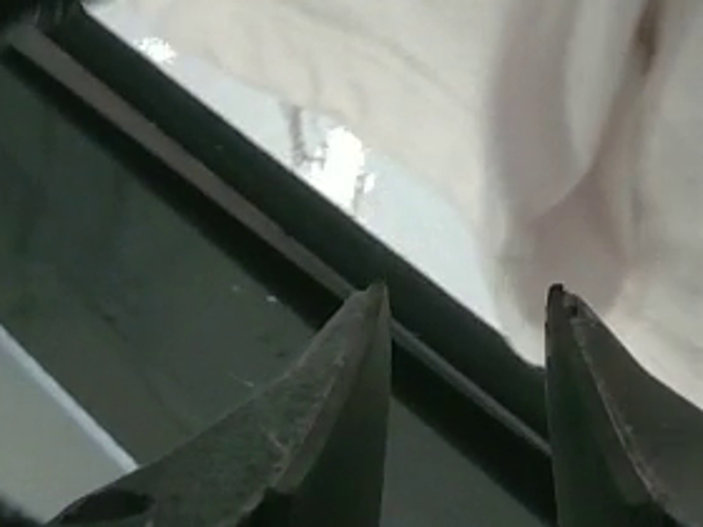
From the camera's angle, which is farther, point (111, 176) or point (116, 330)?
point (116, 330)

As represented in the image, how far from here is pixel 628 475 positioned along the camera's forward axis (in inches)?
3.13

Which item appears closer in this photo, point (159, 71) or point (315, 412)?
point (315, 412)

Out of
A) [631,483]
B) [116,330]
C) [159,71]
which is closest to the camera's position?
[631,483]

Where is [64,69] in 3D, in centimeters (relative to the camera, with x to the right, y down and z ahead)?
(-8.9, -6.1, 31.6)

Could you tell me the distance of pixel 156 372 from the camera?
336 mm

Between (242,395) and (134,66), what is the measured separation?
0.103 meters

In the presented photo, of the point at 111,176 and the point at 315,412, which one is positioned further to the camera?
the point at 111,176

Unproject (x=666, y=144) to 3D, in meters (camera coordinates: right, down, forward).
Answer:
(0.059, -0.022, 0.179)

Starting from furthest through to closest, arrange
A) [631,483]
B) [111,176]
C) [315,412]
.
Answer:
[111,176]
[315,412]
[631,483]

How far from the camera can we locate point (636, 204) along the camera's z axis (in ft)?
0.619

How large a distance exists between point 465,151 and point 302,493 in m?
0.143

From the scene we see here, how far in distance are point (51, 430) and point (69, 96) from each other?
15.3cm

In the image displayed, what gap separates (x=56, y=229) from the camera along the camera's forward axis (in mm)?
346

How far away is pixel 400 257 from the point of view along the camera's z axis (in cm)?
24.3

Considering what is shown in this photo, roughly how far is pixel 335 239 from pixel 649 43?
10.9cm

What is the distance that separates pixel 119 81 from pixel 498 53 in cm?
14.5

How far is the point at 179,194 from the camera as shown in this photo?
0.298m

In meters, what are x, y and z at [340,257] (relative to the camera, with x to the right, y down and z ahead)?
(-0.002, -0.002, 0.260)

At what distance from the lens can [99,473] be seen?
398mm

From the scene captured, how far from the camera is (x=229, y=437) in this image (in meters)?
0.095

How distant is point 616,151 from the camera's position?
185 mm

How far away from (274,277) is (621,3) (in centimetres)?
14.1
